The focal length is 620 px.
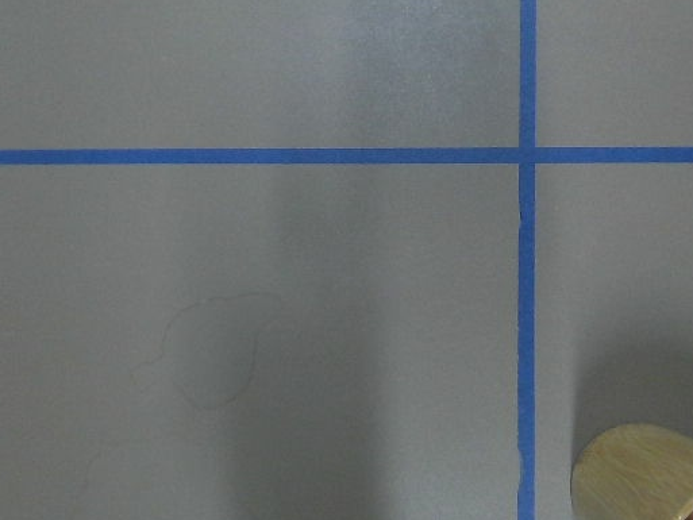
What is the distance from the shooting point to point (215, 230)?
1.332 feet

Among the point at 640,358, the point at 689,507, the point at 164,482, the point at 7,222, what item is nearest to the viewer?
the point at 689,507

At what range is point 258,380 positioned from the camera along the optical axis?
1.290 feet

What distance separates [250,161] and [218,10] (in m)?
0.105

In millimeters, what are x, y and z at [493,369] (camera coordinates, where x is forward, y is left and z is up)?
(377, -90, -67)

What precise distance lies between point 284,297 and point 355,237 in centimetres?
5.9

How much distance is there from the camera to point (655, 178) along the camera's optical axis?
14.87 inches

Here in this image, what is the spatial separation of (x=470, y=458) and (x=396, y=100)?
0.749 ft

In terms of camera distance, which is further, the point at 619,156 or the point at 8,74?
the point at 8,74

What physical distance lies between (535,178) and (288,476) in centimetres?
24.0

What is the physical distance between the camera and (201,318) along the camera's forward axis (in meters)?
0.401

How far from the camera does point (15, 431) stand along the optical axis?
1.336 ft

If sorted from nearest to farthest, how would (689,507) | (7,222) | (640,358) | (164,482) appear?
(689,507) < (640,358) < (164,482) < (7,222)

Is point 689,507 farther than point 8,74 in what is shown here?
No

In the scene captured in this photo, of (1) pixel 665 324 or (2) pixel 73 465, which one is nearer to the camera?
(1) pixel 665 324

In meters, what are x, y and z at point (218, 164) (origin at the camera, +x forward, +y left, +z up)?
(0.410, 0.083, 0.062)

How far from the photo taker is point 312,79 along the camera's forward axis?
0.409 meters

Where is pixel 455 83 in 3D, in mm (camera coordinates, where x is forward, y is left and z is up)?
(398, -70, 113)

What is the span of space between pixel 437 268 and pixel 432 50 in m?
0.140

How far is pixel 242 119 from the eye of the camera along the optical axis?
0.411 metres

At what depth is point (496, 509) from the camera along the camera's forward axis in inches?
14.53

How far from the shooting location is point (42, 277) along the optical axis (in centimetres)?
41.6

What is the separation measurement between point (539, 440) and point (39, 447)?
31.5 centimetres
